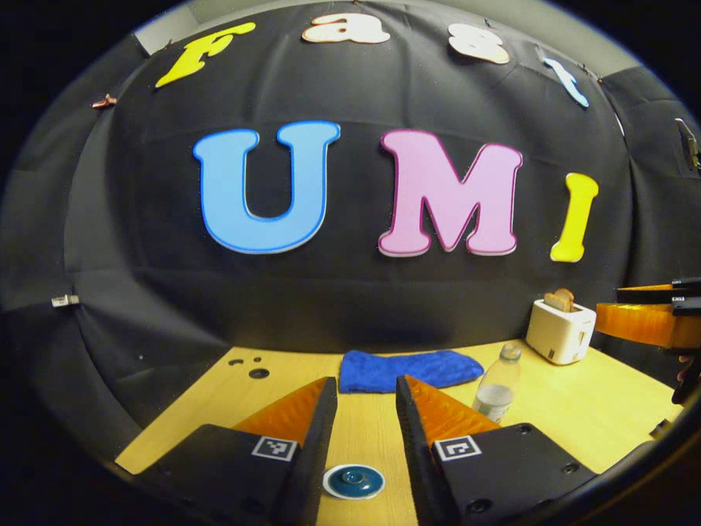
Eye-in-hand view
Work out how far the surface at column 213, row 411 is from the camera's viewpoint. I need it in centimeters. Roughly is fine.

36 centimeters.

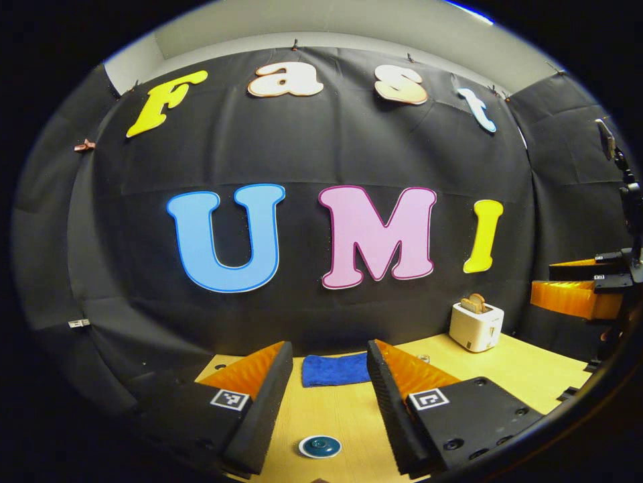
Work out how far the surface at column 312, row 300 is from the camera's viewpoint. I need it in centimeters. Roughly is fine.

56 centimeters.

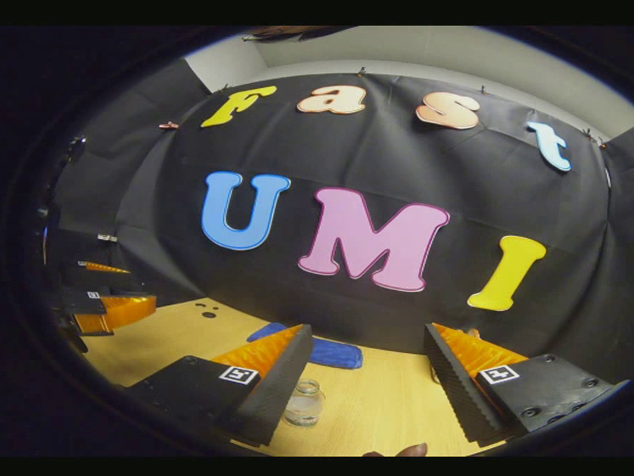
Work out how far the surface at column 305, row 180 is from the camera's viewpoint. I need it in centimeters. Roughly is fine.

72 centimeters.

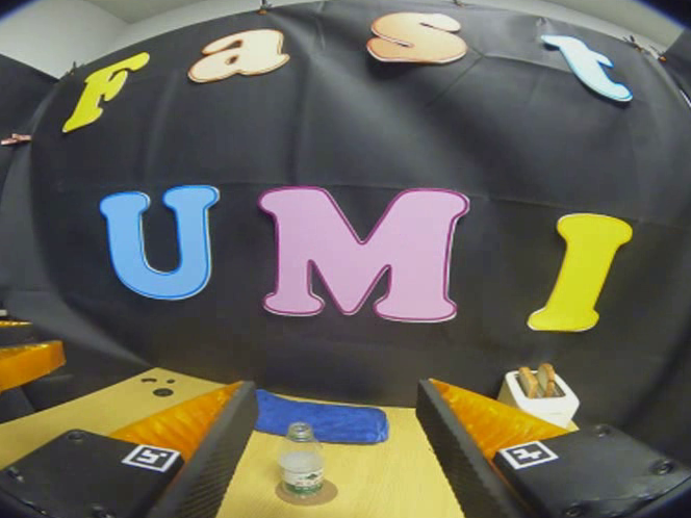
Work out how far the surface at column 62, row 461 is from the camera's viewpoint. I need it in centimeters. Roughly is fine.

5 centimeters.

